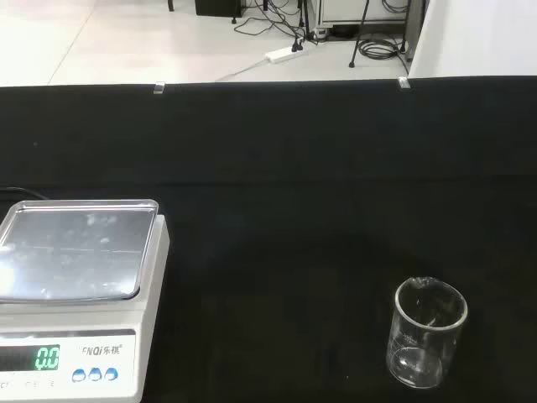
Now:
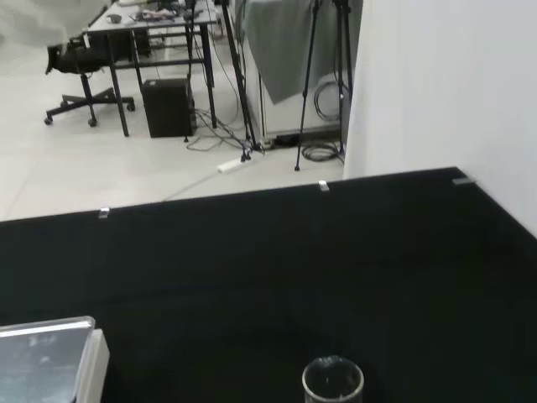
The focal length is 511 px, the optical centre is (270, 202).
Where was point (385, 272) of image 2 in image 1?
[475, 188]
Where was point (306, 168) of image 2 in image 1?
[362, 65]
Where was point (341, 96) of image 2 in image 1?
out of view
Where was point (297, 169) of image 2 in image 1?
[352, 65]
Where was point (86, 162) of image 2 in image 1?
[129, 35]
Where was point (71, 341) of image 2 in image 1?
[133, 224]
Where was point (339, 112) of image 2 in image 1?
[407, 4]
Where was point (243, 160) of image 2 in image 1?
[294, 50]
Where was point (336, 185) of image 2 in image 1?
[416, 83]
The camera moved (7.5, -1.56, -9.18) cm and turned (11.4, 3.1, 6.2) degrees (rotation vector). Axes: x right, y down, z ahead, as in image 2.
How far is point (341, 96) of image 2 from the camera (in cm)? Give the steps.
Match in image 1: out of view, so can't triangulate
Estimated depth ≈ 279.1 cm
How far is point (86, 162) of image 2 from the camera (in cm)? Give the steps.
Match in image 1: (129, 35)
Lens distortion: small
With the camera's turn undone = (129, 35) rotated by (-11.4, -3.1, -6.2) degrees = (94, 157)
Parallax in x = 94 - 86 = 8 px, too small to triangulate
Estimated depth ≈ 314.6 cm
